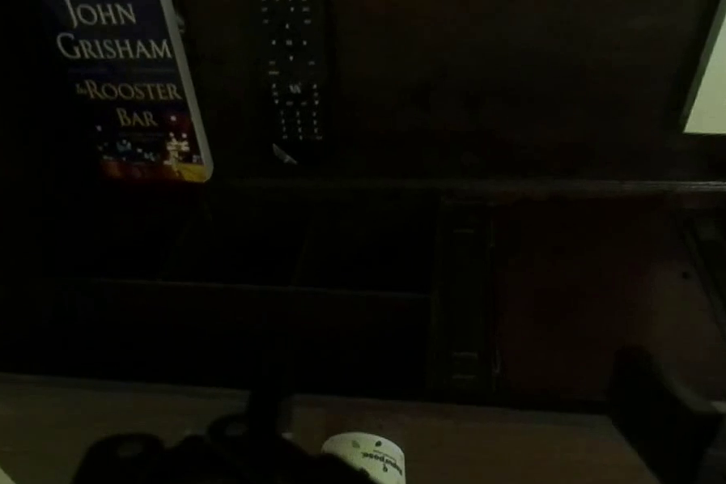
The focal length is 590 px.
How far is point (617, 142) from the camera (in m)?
0.497
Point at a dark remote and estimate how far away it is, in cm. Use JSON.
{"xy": [291, 114], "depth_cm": 49.8}
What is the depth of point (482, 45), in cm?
46.1
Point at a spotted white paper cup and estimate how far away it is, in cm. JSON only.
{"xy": [367, 450], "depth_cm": 39.8}
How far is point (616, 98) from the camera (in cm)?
47.3
